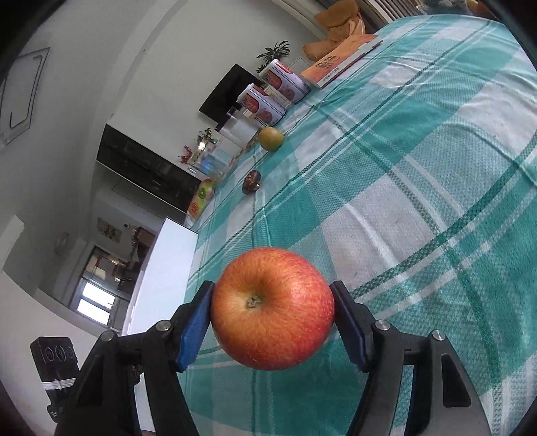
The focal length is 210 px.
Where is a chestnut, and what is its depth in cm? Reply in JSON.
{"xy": [252, 181], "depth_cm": 33.2}
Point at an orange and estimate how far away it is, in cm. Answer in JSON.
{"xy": [270, 138], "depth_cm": 35.5}
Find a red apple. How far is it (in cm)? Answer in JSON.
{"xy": [273, 308], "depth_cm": 8.1}
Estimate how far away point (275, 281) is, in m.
0.087
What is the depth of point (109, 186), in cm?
322.5
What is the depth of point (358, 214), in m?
0.156
